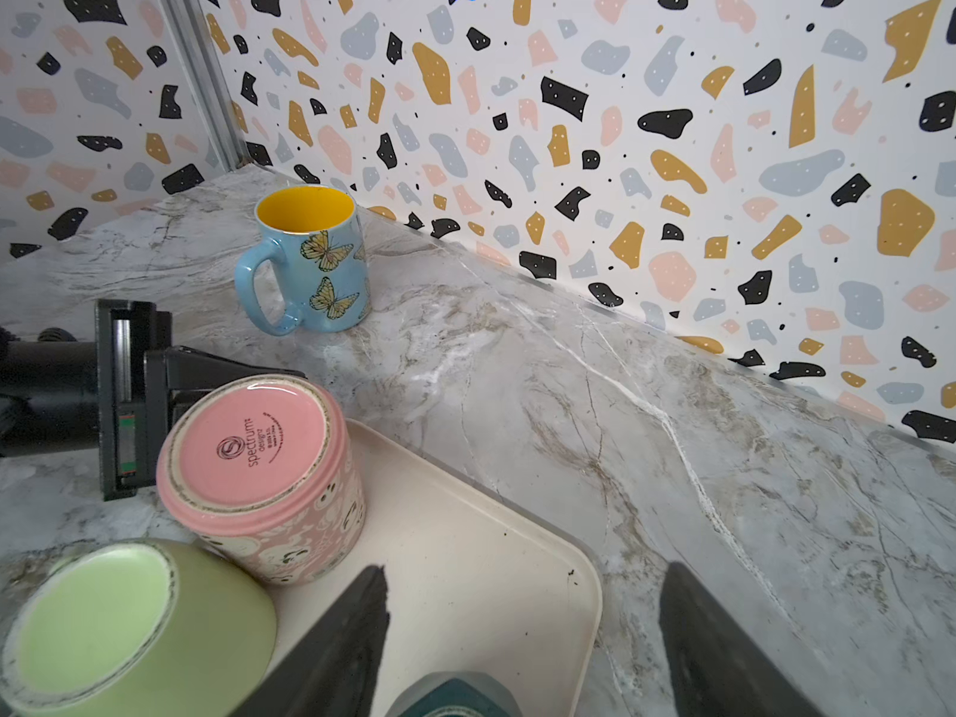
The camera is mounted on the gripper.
1. If the photo were a map with north at the top, would the dark teal mug at x=456, y=695 be south of the pink mug at x=257, y=472?
Yes.
2. If I crop a thin strip at a time from the right side, which of the pink mug at x=257, y=472 or the dark teal mug at x=456, y=695 stays in the picture longer?
The pink mug.
3. Which way should I push the pink mug at x=257, y=472 to get it closer to the dark teal mug at x=456, y=695: left or right, from the camera's view?
Right.
